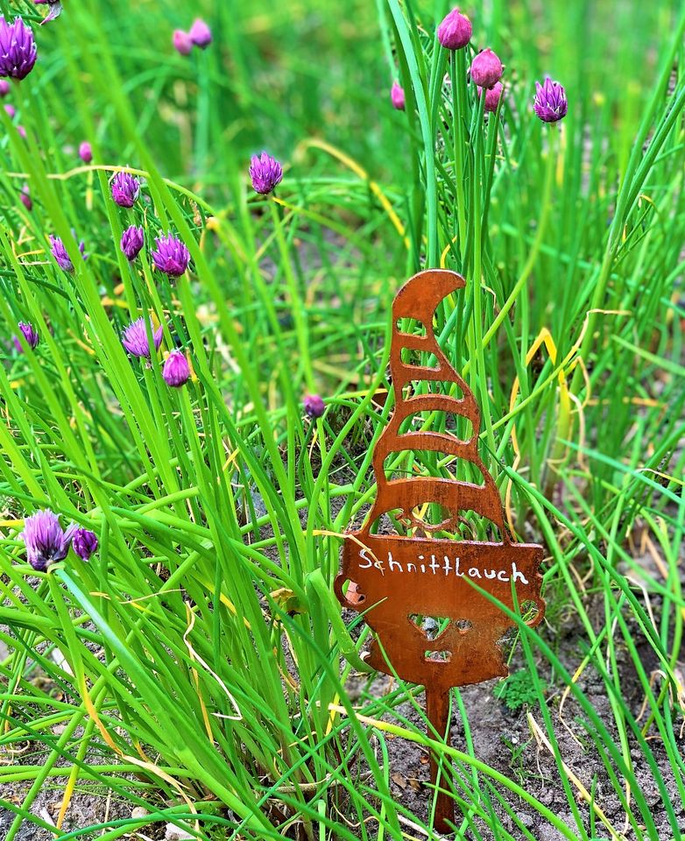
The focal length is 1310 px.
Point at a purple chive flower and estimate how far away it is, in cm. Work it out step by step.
Location: (45, 540)
Edges: (45, 508), (45, 570)
Apparent span = 570 − 508 = 62 px
True span ≈ 2.6 cm
Distance from the camera = focal length × true span ÷ apparent span = 1310 × 2.6 ÷ 62 = 54.9 cm
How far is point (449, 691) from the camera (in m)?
0.649
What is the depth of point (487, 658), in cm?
62.3
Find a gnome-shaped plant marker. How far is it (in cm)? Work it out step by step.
Location: (431, 567)
Edges: (422, 273), (448, 830)
Apparent span = √((448 − 422)² + (830 − 273)²) = 558 px
True span ≈ 26.0 cm
Distance from the camera = focal length × true span ÷ apparent span = 1310 × 26.0 ÷ 558 = 61.0 cm
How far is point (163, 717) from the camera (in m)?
0.579
